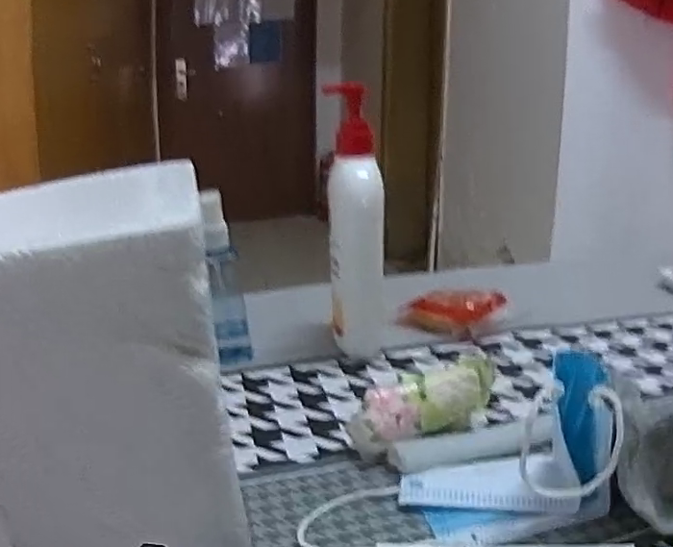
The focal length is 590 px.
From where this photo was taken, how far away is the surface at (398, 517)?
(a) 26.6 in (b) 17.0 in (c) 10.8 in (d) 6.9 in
c
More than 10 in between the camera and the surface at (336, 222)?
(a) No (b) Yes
b
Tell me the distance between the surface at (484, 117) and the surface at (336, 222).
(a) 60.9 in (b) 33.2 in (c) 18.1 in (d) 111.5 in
a
